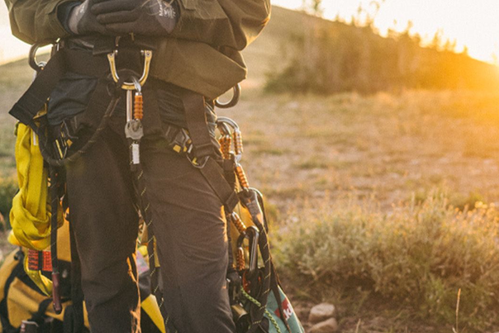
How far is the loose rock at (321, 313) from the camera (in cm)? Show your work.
Edges: (308, 316), (335, 307)
Actual size ≈ 19.5 cm
Size in pixels = √((335 - 308)² + (316 - 307)²) = 28 px
Focal length ≈ 580 px
Distance from the camera = focal length × actual size / size in pixels = 580 × 19.5 / 28 = 403.9 cm
